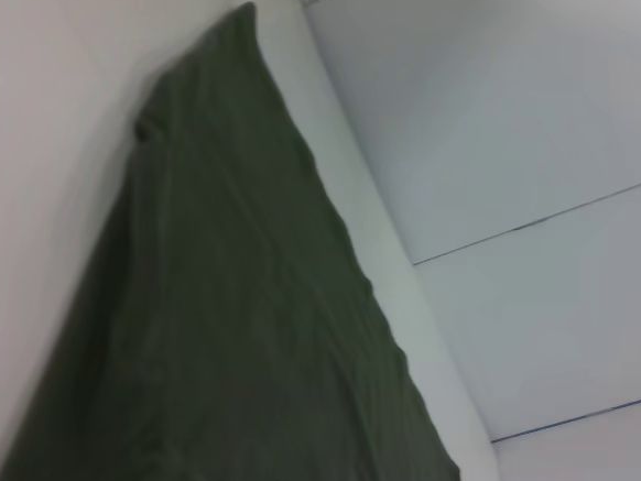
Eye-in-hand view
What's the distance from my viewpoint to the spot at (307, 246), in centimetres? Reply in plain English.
47.2 centimeters or so.
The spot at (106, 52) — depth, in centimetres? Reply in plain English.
Maybe 29.2 centimeters.
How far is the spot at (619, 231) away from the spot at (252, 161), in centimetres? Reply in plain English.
Straight line: 66.8 centimeters.
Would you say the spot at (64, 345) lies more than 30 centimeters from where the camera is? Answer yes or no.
No
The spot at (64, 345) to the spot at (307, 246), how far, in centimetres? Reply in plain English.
Straight line: 28.3 centimeters.
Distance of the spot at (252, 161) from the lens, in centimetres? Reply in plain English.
Roughly 42.0 centimeters from the viewpoint.
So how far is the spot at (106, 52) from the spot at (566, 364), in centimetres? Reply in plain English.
approx 90.4 centimeters
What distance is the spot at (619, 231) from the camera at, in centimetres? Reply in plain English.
About 91.6 centimeters.
